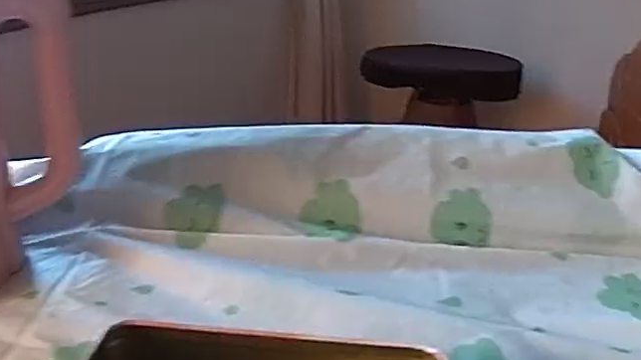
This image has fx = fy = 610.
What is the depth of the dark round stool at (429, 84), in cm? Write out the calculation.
Physical size ≈ 54.9 cm
Endpoints: (365, 81), (520, 89)
Size in the image = √((520 - 365)² + (89 - 81)²) = 155 px
Depth = focal length · physical size / size in the image = 610 · 54.9 / 155 = 216.1 cm
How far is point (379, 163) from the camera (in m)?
0.445
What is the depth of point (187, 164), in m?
0.433
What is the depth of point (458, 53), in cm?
224.6
